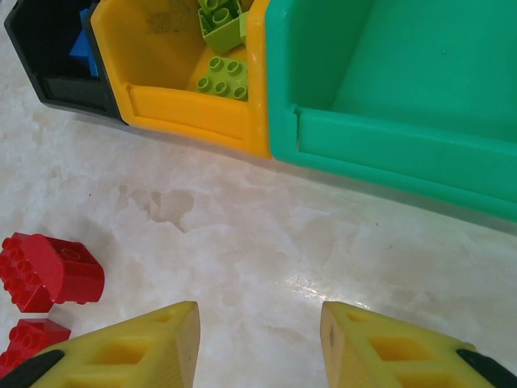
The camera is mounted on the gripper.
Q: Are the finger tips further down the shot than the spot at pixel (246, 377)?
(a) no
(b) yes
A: (a) no
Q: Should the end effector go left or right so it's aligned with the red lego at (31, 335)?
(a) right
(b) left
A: (b) left
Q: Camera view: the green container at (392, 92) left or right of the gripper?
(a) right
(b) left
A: (a) right
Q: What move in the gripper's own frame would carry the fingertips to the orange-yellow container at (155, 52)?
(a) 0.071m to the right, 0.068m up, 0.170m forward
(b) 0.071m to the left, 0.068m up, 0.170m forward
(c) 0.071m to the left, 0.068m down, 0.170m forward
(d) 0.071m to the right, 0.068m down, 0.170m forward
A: (b) 0.071m to the left, 0.068m up, 0.170m forward
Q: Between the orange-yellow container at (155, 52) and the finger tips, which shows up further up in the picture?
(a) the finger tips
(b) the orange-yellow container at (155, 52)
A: (b) the orange-yellow container at (155, 52)
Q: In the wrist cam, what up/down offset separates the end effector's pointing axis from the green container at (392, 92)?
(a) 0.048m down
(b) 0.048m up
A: (b) 0.048m up
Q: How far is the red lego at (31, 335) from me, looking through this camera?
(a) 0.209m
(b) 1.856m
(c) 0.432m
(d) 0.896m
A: (a) 0.209m
